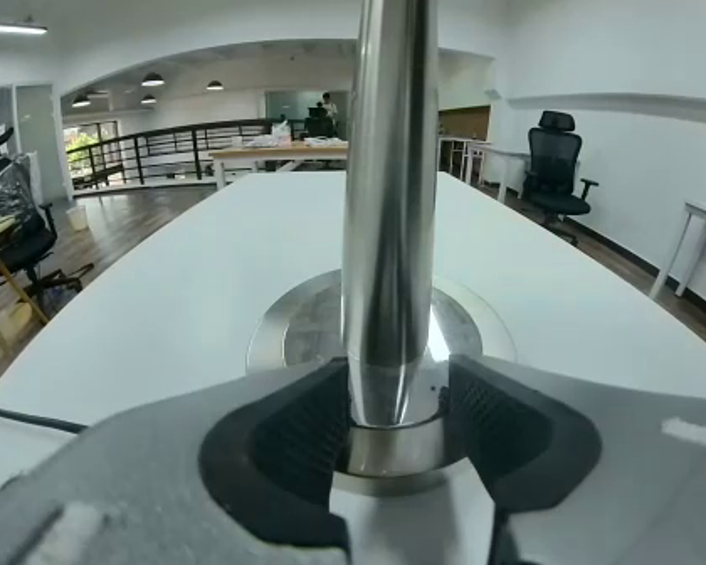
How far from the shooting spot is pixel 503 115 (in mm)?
2964

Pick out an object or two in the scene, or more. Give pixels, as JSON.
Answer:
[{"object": "lamp post", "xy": [390, 150]}]

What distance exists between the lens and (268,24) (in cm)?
240.7

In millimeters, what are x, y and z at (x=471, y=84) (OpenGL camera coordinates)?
(2157, 3671, -3475)

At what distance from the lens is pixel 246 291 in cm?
24.5

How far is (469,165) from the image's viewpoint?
2885 millimetres

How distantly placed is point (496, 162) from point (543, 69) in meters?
1.725

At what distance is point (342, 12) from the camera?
7.543 ft

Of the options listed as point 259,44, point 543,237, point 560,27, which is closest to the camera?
point 543,237

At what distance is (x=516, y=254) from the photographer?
0.930 ft

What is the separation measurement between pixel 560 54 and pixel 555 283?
3567mm

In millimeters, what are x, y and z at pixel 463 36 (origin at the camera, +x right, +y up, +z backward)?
(1501, 3532, -2348)

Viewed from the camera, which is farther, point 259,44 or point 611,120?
point 259,44

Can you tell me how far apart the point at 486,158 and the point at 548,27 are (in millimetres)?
2393

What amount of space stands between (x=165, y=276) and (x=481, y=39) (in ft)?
15.000

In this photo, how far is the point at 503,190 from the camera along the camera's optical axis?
225.3 cm

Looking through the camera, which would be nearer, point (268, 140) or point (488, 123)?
point (268, 140)

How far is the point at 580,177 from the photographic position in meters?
1.949
